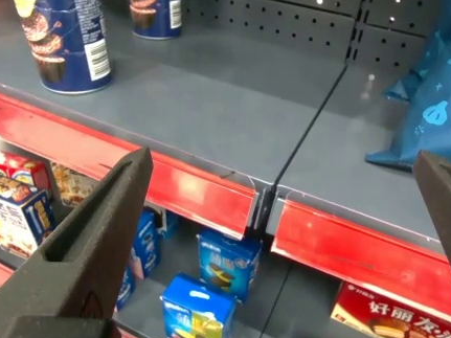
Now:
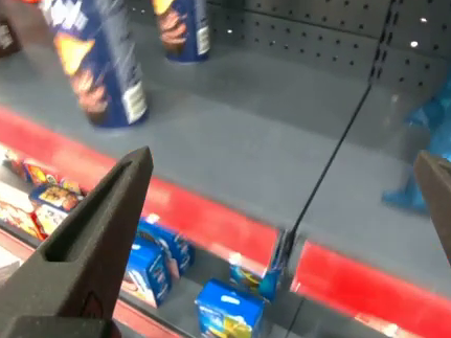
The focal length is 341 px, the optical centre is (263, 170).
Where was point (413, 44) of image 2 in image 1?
[391, 19]
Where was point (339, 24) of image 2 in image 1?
[316, 2]
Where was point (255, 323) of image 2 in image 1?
[226, 321]
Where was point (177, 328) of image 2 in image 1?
[140, 333]
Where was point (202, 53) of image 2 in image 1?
[174, 28]
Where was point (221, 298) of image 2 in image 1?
[189, 293]
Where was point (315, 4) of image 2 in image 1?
out of view
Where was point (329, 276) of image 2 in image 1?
[313, 236]
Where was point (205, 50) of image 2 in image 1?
[177, 26]
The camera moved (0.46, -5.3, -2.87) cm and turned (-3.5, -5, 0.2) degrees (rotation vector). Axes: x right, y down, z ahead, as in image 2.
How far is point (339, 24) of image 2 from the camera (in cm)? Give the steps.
Match in image 1: (316, 2)
Lens distortion: small
Without the rotation = (316, 2) rotated by (3.5, 5, -0.2) degrees = (349, -28)
Shift in y = -28 - 24 = -52 px
Pixels from centre = -28 - 170 = -198 px
Depth = (focal length · move down - pixels from centre · move ahead) / shift = (341 · (-5.3) - (-198) · (-2.87)) / (-52) = (-1807.3 - 568.26) / (-52) = -2375.56 / (-52) = 45.7 cm
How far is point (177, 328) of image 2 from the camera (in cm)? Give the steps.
Match in image 1: (140, 333)
Lens distortion: small
Without the rotation = (140, 333) rotated by (3.5, 5, -0.2) degrees = (176, 305)
Shift in y = 305 - 328 = -23 px
Pixels from centre = 305 - 170 = 135 px
Depth = (focal length · move down - pixels from centre · move ahead) / shift = (341 · (-5.3) - 135 · (-2.87)) / (-23) = (-1807.3 - (-387.45)) / (-23) = -1419.85 / (-23) = 61.7 cm
